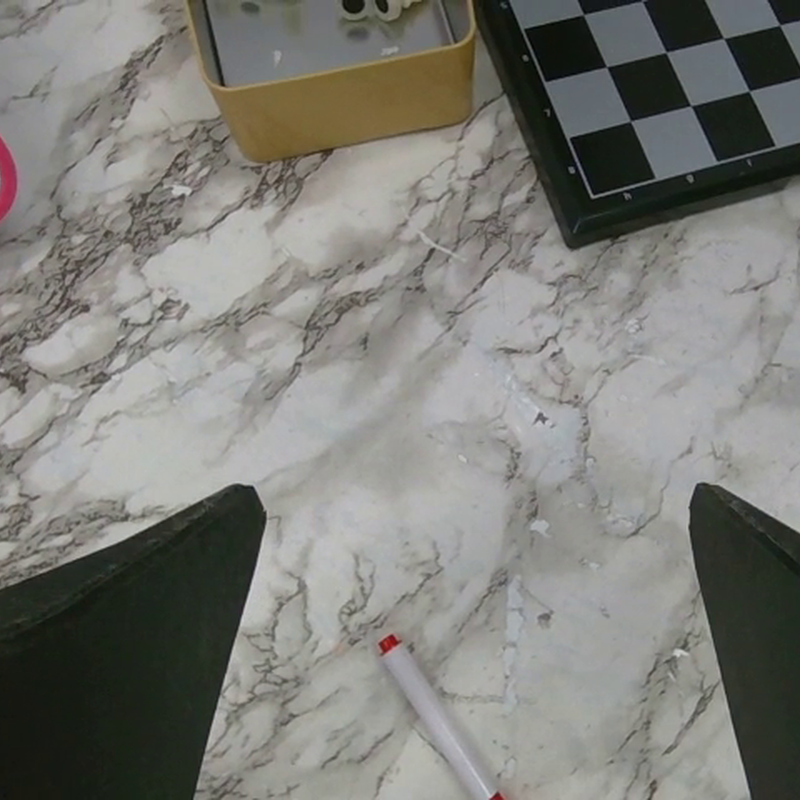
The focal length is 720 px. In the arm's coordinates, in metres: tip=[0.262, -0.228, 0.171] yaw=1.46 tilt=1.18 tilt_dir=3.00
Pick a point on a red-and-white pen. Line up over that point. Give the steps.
Red-and-white pen: pixel (445, 734)
Spot straight below the gripper: (458, 567)
Offset right in the picture ≈ -0.004 m
Offset up in the picture ≈ -0.064 m
Picture right, in the arm's axes = (cos(yaw), sin(yaw)) = (cos(1.46), sin(1.46)) = (0.111, 0.994)
Picture up, in the arm's axes = (-sin(yaw), cos(yaw)) = (-0.994, 0.111)
Move = offset right × picture right + offset up × picture up = -0.004 × (0.111, 0.994) + (-0.064) × (-0.994, 0.111) = (0.063, -0.011) m
New position = tip + move = (0.262, -0.228) + (0.063, -0.011) = (0.325, -0.239) m
Length of the move = √(0.063² + (-0.011)²) = 0.064 m
Lined up to begin with (within 0.02 m)? 0.064 ≥ 0.02, so no
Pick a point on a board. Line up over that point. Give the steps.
Board: pixel (690, 99)
Spot straight below the gripper: (458, 567)
Offset right in the picture ≈ 0.109 m
Offset up in the picture ≈ 0.216 m
Picture right, in the arm's axes = (cos(yaw), sin(yaw)) = (cos(1.46), sin(1.46)) = (0.111, 0.994)
Picture up, in the arm's axes = (-sin(yaw), cos(yaw)) = (-0.994, 0.111)
Move = offset right × picture right + offset up × picture up = 0.109 × (0.111, 0.994) + 0.216 × (-0.994, 0.111) = (-0.203, 0.132) m
New position = tip + move = (0.262, -0.228) + (-0.203, 0.132) = (0.059, -0.096) m
Length of the move = √((-0.203)² + 0.132²) = 0.242 m
Lined up to begin with (within 0.02 m)? 0.242 ≥ 0.02, so no
